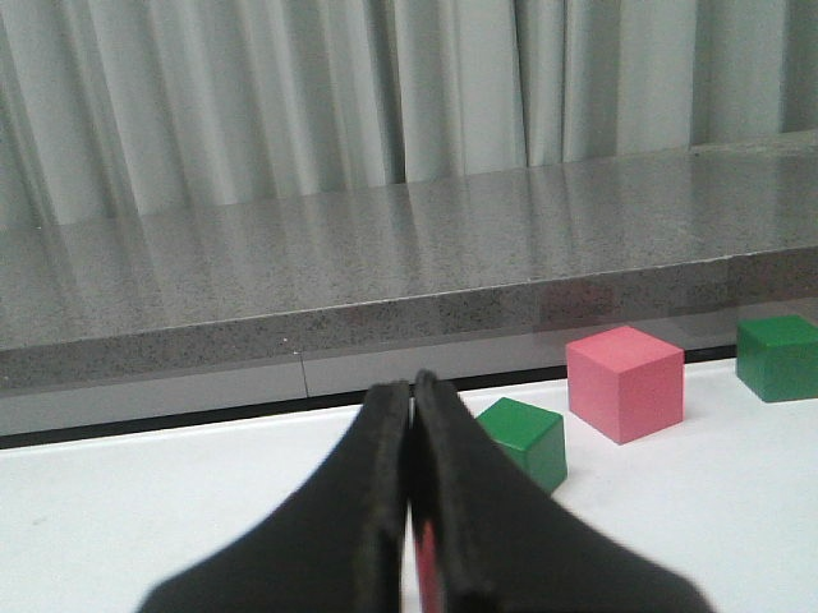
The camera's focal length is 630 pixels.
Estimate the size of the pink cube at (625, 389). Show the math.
Real size ~ 9.0 cm
Endpoints: (623, 327), (628, 441)
Size in the image = sqrt((628 - 623)**2 + (441 - 327)**2) = 114 px
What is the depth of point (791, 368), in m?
0.482
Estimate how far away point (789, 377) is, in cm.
48.5
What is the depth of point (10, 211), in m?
1.135
